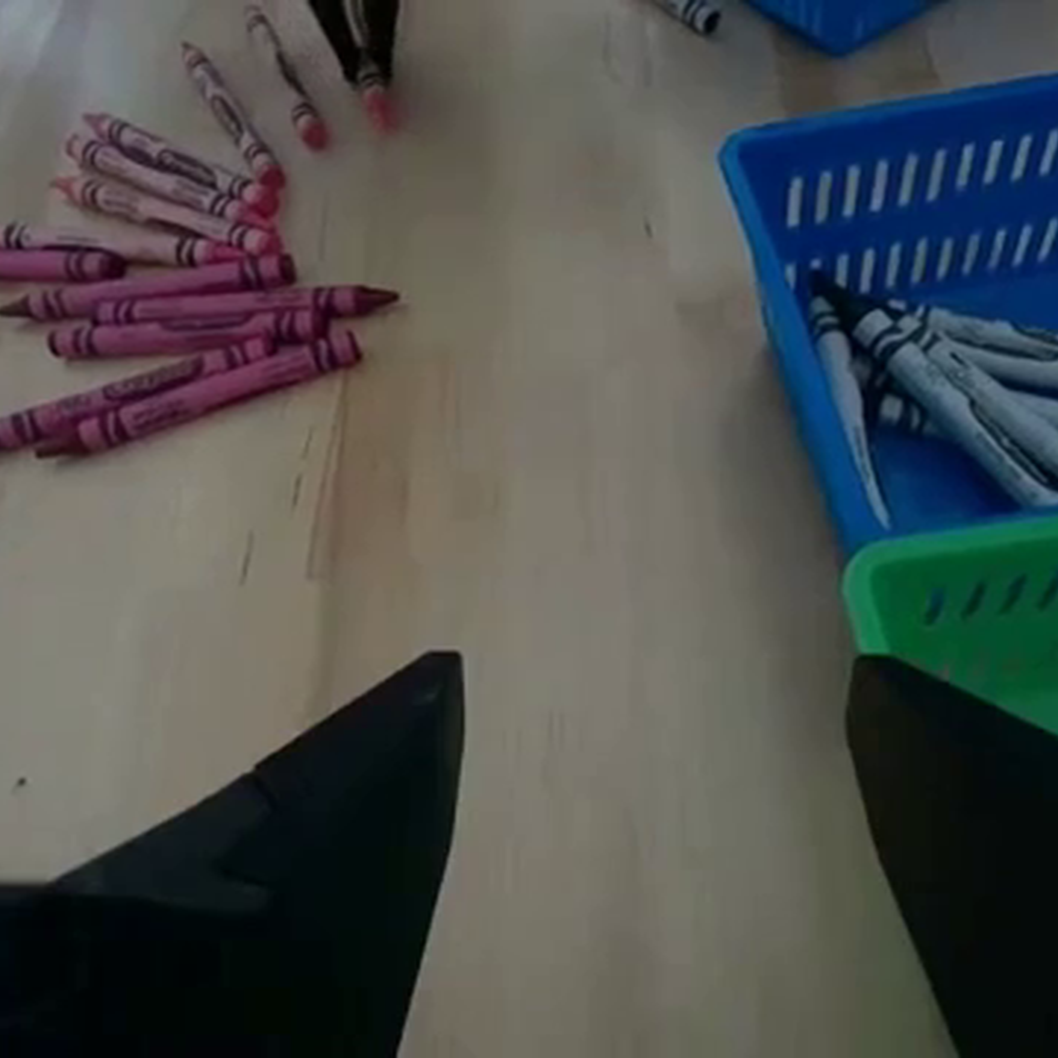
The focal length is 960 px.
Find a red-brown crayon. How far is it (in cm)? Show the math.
Pixel: (124, 424)
Endpoints: (40, 453), (354, 344)
Size in pixels = sqrt((354 - 40)**2 + (453 - 344)**2) = 332 px
True size ~ 8.9 cm
Depth = focal length * true size / size in pixels = 960 * 8.9 / 332 = 25.7 cm
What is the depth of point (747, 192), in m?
0.206
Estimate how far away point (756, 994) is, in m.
0.179
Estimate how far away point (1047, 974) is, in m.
0.071
